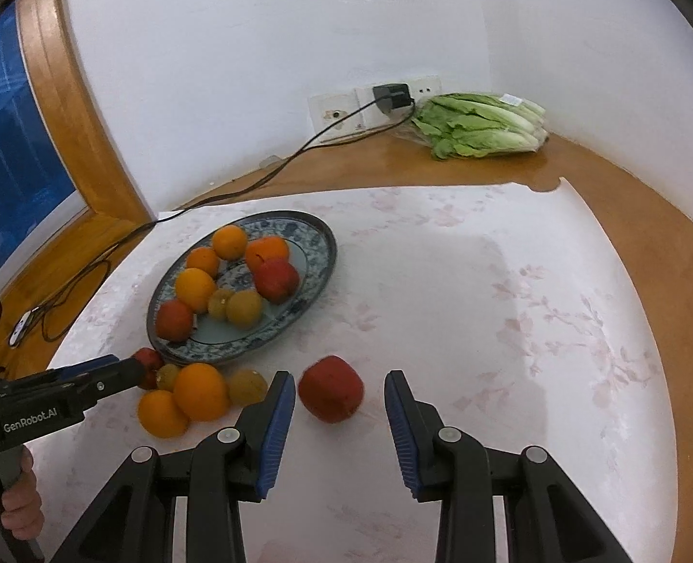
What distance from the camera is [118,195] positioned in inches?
15.15

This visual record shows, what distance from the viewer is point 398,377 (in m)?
0.108

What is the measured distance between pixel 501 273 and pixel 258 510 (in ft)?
0.703

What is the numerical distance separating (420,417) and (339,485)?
2.83 inches

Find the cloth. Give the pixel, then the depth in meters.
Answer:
[509, 316], 0.166 meters

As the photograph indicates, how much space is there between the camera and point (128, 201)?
0.400 metres

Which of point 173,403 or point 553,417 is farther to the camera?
point 173,403

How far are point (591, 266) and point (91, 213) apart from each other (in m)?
0.679

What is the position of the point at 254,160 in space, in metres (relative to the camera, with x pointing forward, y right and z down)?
(0.471, -0.157, -0.213)

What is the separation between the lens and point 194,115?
15.10 inches

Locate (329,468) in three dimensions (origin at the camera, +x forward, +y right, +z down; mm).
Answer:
(128, -8, 93)

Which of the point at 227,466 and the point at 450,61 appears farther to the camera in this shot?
the point at 450,61

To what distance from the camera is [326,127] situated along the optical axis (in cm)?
47.3

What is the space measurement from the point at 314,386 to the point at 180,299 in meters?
0.136

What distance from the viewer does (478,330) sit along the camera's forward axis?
0.545 ft

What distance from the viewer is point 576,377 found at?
0.409 feet

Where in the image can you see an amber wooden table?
(654, 230)

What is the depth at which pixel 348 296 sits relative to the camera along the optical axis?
210mm

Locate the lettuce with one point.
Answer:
[480, 123]

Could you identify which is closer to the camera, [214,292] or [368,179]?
[214,292]
